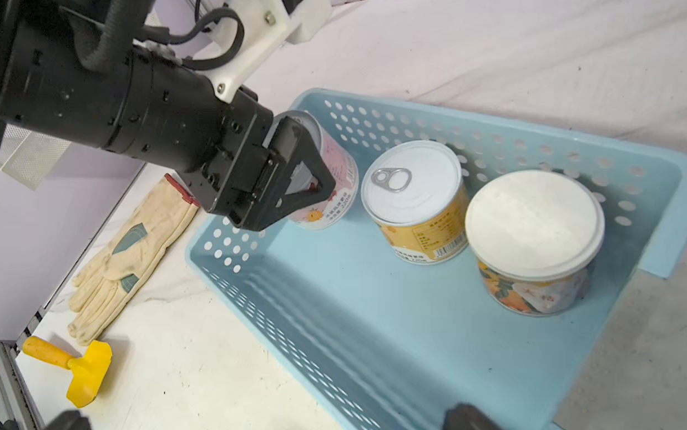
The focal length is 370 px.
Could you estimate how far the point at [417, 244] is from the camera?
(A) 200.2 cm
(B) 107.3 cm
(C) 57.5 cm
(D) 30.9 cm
(D) 30.9 cm
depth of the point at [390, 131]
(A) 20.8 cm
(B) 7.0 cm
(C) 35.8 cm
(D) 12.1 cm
(C) 35.8 cm
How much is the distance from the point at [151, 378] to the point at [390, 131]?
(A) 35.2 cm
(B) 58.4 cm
(A) 35.2 cm
